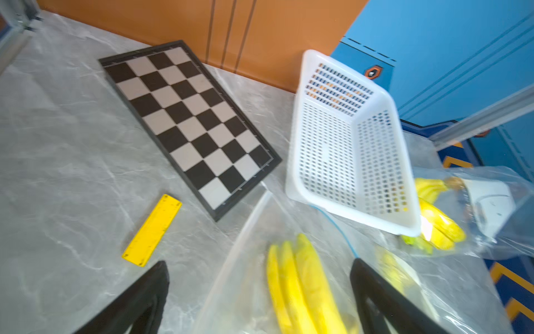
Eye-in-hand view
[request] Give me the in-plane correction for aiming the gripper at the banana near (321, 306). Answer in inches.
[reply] Right by 3 inches, then down by 7 inches
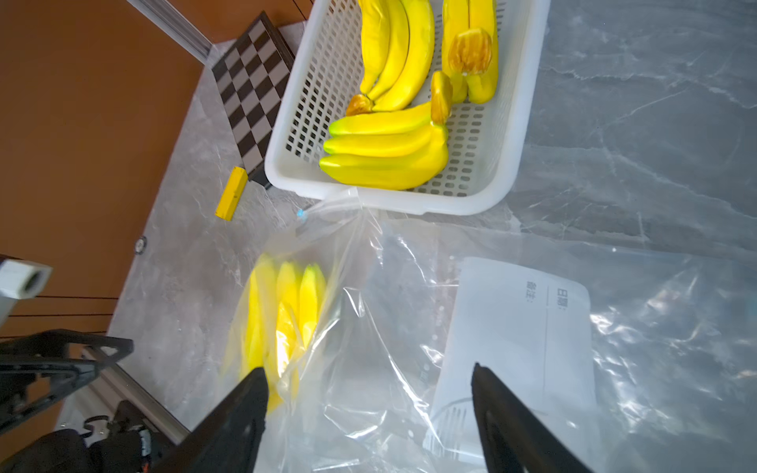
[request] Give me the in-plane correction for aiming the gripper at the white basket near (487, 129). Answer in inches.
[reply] Right by 5 inches, then up by 2 inches
